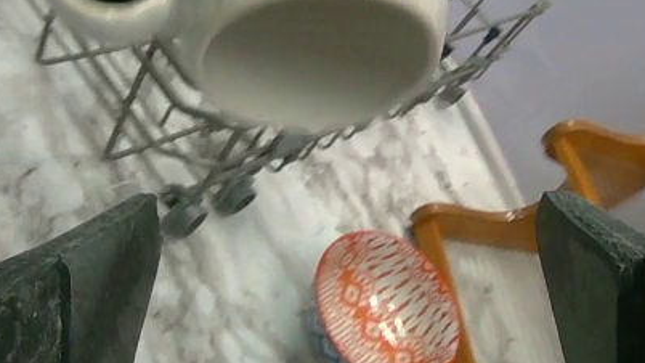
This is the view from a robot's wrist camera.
Which sideways nudge to the handle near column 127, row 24 is the risky one with the white mug nearby, left or right from the camera's view?
right
If this shot were printed on clear film and looked at from the front, would the handle appear on the right or left of the white mug?
left
